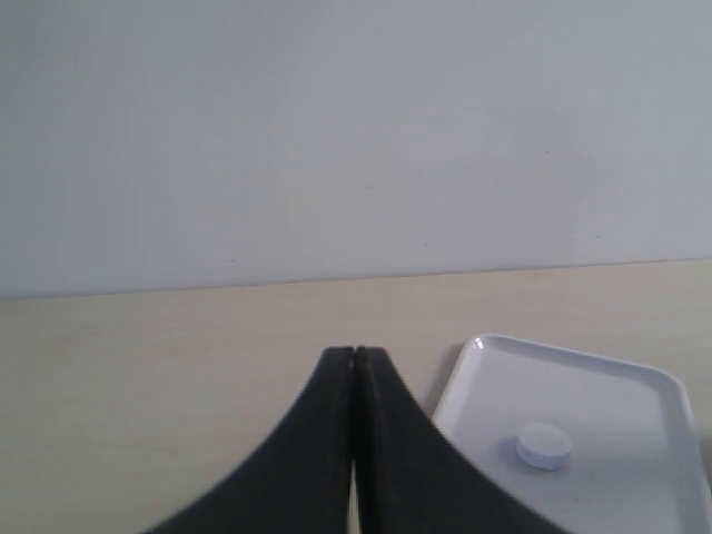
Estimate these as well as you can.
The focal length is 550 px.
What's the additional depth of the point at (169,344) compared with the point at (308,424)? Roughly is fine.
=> 48 centimetres
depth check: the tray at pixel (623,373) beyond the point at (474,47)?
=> No
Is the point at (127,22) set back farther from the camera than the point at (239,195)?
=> No
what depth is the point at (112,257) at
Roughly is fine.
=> 66 centimetres
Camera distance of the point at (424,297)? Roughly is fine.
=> 67 centimetres
